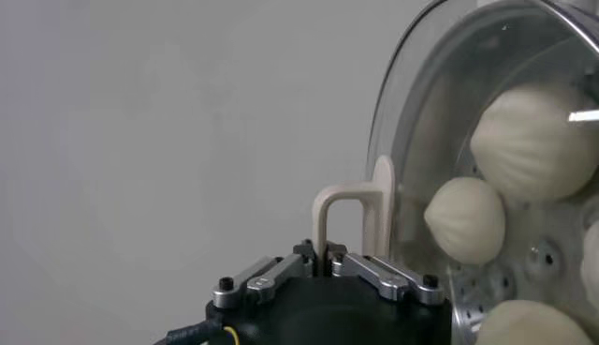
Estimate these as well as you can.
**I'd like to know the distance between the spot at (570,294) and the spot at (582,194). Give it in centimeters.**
6.3 centimeters

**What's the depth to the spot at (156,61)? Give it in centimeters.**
50.6 centimeters

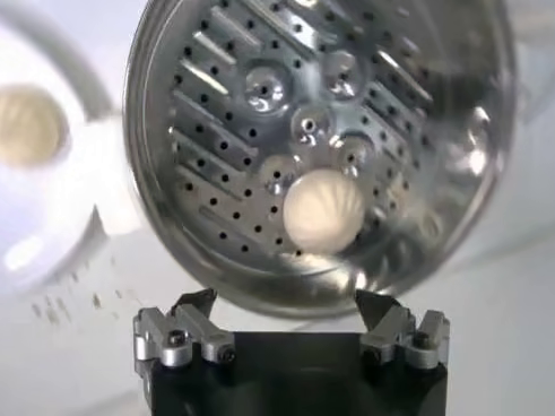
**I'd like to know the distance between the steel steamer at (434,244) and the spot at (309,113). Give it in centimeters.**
15.6 centimeters

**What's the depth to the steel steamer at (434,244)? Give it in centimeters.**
32.0 centimeters

